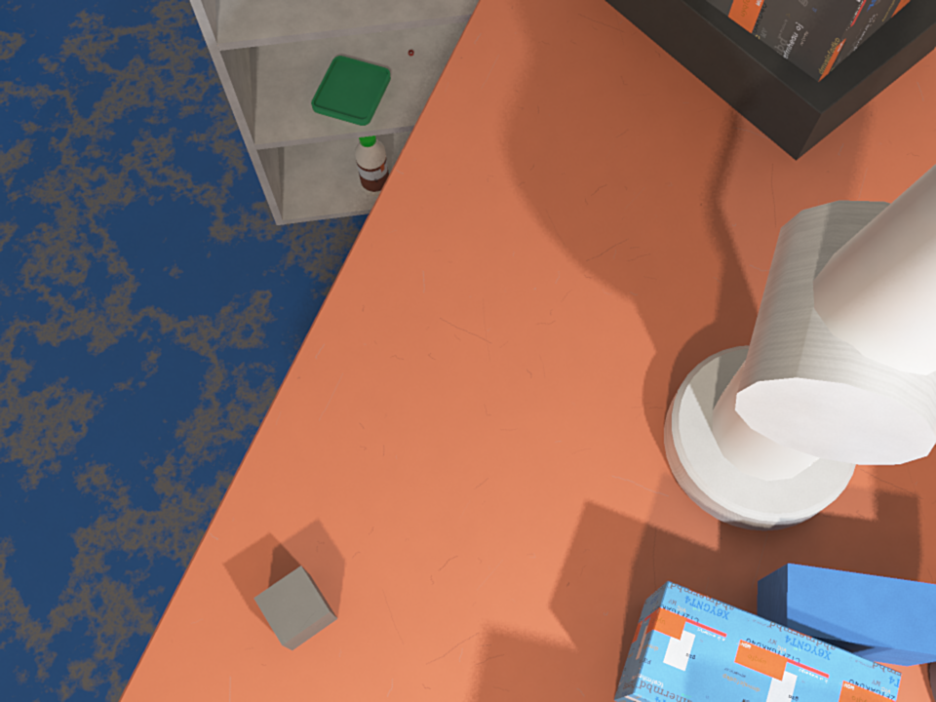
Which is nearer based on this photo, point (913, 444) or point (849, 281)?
point (849, 281)

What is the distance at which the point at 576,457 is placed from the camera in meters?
0.63

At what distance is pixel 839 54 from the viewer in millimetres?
663

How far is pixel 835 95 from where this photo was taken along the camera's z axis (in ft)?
2.20

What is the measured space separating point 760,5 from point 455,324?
323mm

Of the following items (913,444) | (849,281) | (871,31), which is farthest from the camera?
(871,31)

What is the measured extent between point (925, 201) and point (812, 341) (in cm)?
9.0

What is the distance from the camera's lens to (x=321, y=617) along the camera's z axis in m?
0.55

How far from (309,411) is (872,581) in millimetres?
374

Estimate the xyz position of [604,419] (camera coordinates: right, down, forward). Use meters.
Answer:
(0.095, 0.048, 0.636)

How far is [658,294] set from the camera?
26.54 inches

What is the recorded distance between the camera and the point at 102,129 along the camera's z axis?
5.968 ft

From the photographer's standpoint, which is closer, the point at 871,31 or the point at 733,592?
the point at 733,592

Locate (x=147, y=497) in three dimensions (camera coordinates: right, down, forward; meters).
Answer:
(-0.533, 0.244, 1.521)

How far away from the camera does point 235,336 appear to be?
64.41 inches

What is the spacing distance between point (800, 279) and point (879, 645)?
225 mm

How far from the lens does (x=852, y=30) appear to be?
64.2cm
